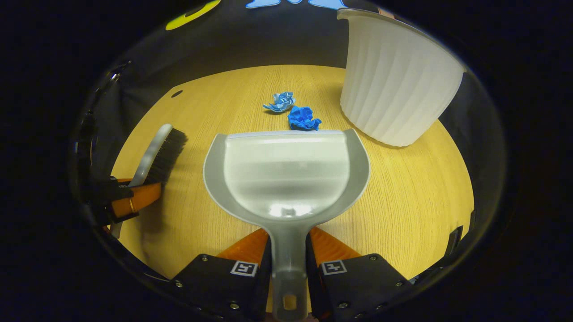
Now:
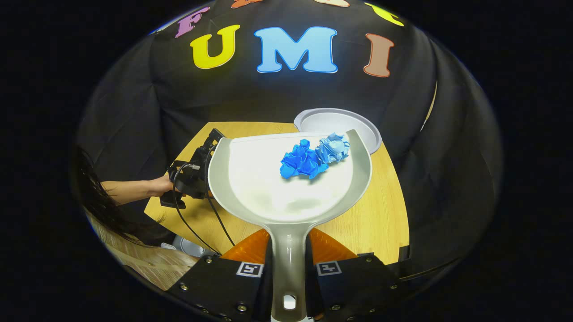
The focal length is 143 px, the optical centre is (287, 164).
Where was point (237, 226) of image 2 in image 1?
hidden
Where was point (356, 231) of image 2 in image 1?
[403, 151]
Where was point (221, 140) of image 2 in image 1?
moved
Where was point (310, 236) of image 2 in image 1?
on the gripper
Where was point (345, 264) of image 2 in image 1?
on the gripper
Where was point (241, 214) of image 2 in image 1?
moved
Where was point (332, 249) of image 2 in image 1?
on the gripper
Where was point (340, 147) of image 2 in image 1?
moved
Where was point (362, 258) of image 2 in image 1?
on the gripper
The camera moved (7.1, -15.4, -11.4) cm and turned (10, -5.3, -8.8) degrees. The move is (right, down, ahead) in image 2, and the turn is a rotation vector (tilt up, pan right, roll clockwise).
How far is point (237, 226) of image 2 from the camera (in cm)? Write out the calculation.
Same point in image 1: hidden, so can't triangulate
Depth: about 34.7 cm
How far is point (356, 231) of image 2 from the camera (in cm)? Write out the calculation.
Same point in image 1: (403, 151)
Lens distortion: too large to triangulate
Depth: about 30.7 cm
